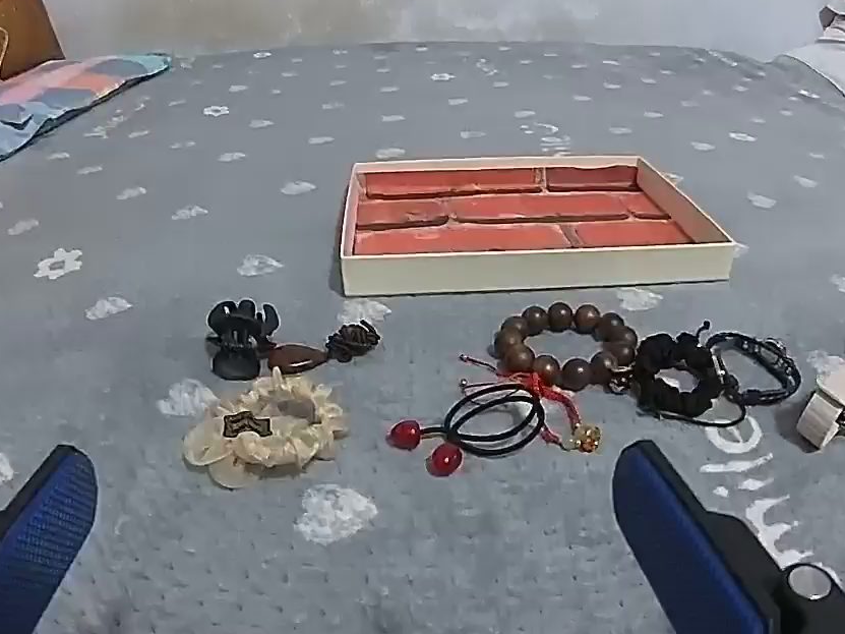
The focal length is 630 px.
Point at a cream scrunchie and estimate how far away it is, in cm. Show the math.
Location: (308, 422)
Edge pixels: (208, 470), (330, 396)
Apparent size = √((330 - 208)² + (470 - 396)²) = 143 px
Real size ≈ 7.8 cm
Depth = focal length × real size / apparent size = 630 × 7.8 / 143 = 34.4 cm
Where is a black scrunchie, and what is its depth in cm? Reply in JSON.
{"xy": [686, 353], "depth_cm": 35.4}
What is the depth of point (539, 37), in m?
1.657
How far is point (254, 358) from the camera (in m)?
0.403
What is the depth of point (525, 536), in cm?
26.6
